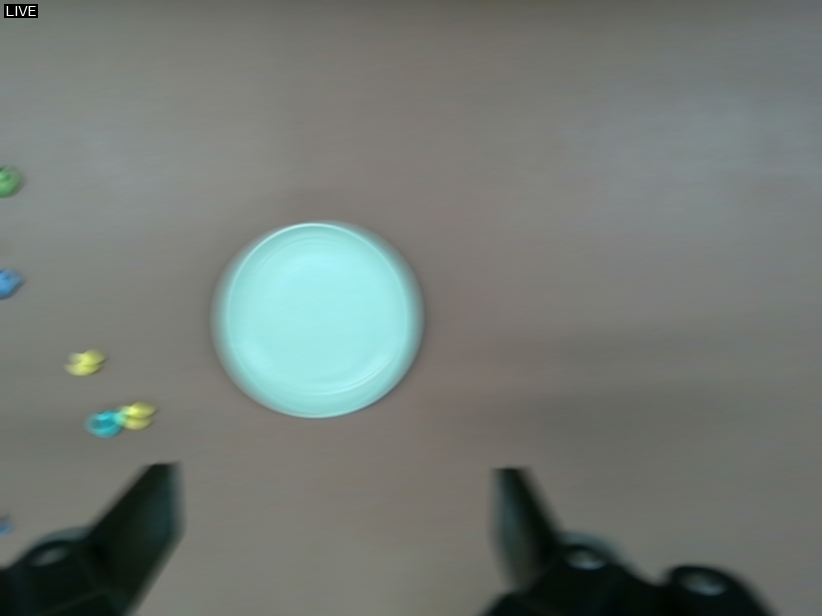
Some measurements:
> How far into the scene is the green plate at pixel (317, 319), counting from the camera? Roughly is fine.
57 centimeters.
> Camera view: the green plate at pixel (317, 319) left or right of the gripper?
Left.
